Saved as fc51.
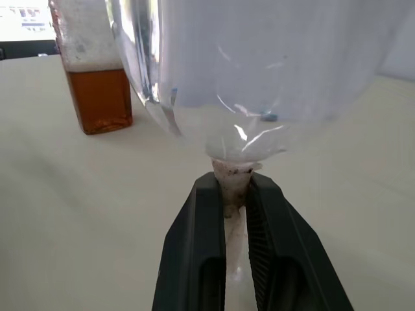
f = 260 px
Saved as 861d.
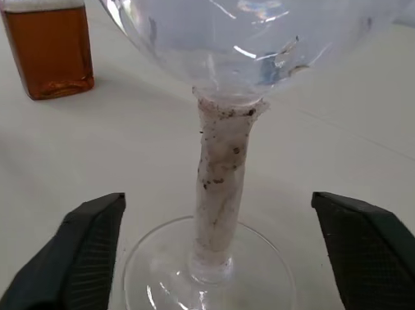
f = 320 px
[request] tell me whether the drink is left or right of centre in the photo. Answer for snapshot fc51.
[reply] left
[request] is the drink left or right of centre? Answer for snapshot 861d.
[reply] left
